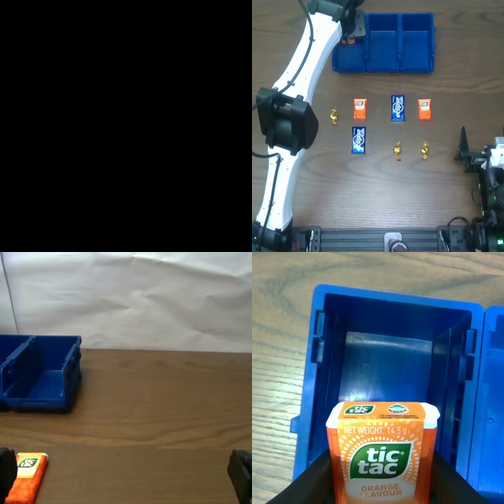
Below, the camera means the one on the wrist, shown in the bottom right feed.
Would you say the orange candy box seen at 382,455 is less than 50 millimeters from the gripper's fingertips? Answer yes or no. yes
